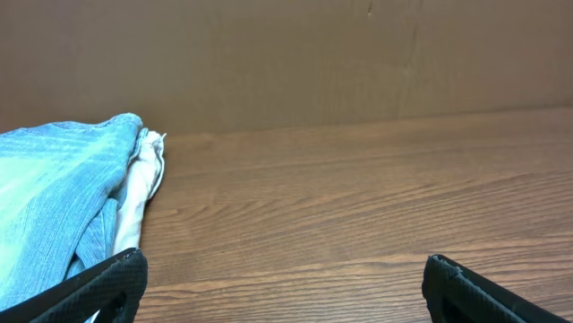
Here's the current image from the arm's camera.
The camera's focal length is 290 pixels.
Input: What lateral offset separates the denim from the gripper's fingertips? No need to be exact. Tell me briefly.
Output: Should be 28 cm to the left.
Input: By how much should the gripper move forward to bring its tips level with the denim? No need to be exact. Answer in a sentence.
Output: That'd be 26 cm.
